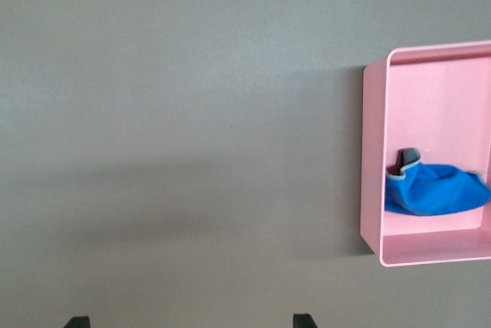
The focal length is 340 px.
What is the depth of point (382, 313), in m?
0.673
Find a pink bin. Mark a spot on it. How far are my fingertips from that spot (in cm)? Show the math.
Where the fingertips would meet: at (193, 320), depth ≈ 16.4 cm
Pink bin: at (375, 157), depth ≈ 53.6 cm
Ahead = object depth - fingertip depth = 53.6 - 16.4 = 37.2 cm
Right of the fingertips ≈ 26.0 cm
Down from the fingertips ≈ -11.8 cm
Distance = sqrt(ahead^2 + right^2 + down^2) = sqrt(37.2^2 + 26.0^2 + (-11.8)^2) = 46.9 cm
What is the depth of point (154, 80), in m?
0.567
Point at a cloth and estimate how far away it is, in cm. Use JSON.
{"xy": [435, 189], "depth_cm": 55.4}
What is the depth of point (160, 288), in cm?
66.2
